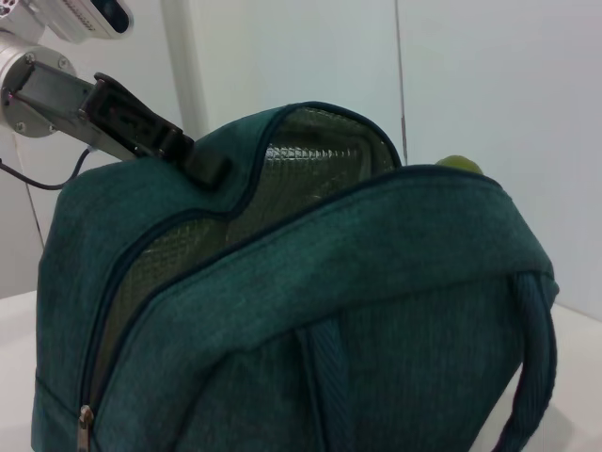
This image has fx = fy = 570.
[request] At what distance from the camera does pixel (302, 27) appear in cm? Leave out the unit.
[reply] 75.0
[request] At what distance from the camera does pixel (576, 304) appear in cm? Leave out the unit.
[reply] 47.1
[request] At what distance from the camera does pixel (117, 307) appear in cm? Leave out the unit.
[reply] 22.1
